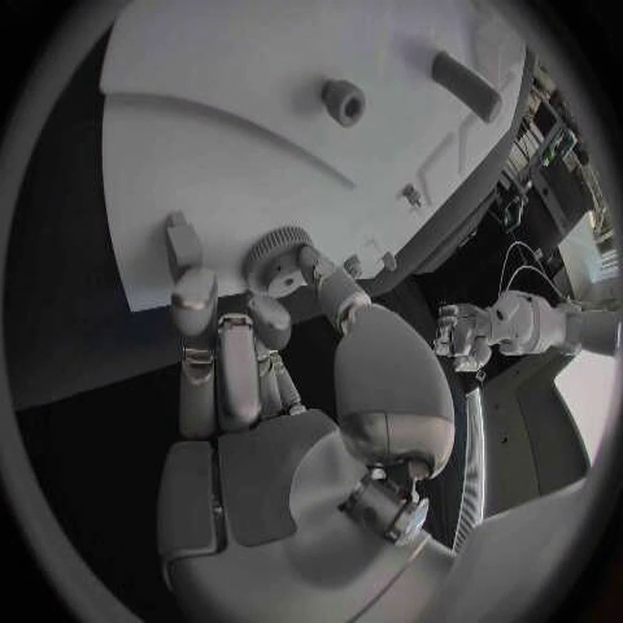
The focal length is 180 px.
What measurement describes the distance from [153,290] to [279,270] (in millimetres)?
93

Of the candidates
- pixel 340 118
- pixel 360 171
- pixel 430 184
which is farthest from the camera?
pixel 430 184

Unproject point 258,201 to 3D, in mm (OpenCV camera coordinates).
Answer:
(-28, -52, 95)

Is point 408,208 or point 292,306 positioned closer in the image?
point 408,208

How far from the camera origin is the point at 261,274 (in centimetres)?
13.0

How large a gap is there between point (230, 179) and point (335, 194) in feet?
0.252

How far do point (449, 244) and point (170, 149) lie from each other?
1154mm

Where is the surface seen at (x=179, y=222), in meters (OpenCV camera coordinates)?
(-0.062, -0.035, 0.069)

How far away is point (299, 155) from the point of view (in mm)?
83

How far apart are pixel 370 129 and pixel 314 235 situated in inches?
3.31

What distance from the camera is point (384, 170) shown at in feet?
0.384

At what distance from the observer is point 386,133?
0.083 meters

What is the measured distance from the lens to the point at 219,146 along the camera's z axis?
0.060m

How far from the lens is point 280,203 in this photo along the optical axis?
104 mm

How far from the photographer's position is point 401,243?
11.40 inches

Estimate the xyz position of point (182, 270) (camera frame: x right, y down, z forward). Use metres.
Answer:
(-0.051, -0.014, 0.062)

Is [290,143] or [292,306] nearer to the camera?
[290,143]

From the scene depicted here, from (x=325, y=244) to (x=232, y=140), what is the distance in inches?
4.73

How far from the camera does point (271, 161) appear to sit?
0.079m

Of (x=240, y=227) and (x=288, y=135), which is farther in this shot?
(x=240, y=227)

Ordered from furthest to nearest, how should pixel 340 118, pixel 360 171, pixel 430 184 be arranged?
pixel 430 184 → pixel 360 171 → pixel 340 118

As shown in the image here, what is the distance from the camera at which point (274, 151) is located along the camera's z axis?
2.94 inches

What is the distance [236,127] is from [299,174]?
4.4 cm
